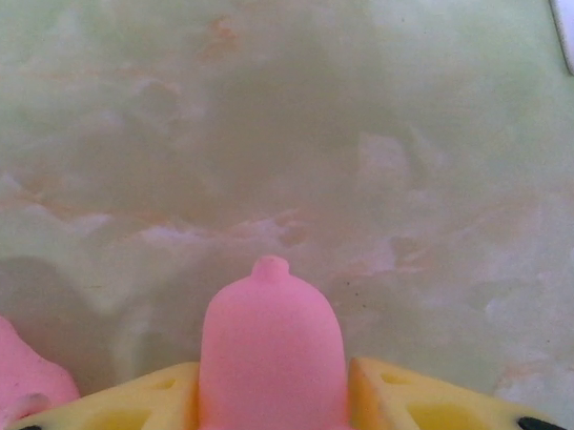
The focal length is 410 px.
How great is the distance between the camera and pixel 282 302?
0.260 ft

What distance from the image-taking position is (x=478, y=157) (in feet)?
0.37

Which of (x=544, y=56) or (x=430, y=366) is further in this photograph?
(x=544, y=56)

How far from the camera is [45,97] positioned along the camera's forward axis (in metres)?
0.11

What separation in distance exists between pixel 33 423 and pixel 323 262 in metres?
0.07

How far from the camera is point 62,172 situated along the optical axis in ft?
0.34

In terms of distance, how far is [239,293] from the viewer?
0.08 metres

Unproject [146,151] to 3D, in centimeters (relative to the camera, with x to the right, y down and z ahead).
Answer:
(-3.7, -1.7, 10.7)

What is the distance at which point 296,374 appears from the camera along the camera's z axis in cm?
7.4

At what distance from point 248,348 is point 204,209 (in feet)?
0.14

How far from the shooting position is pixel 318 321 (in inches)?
3.12

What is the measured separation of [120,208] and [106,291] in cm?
2.1

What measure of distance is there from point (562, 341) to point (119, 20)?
14.6 centimetres

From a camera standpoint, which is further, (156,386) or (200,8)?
(200,8)

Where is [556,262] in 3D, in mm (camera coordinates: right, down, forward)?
(70, 12, 108)

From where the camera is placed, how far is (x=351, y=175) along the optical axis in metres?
0.11

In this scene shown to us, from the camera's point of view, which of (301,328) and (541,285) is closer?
(301,328)

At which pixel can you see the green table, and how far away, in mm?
[247, 124], 110 mm
